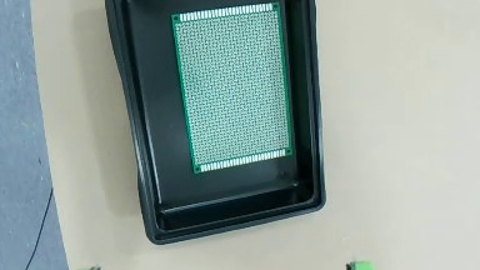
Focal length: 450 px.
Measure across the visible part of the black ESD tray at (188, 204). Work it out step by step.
True size ~ 13.2 cm
Opposite edges: (128, 110), (318, 85)
Size in the image = sqrt((318 - 128)**2 + (110 - 85)**2) = 192 px
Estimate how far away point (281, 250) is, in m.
0.382
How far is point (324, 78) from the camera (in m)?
0.349
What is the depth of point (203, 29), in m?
0.312
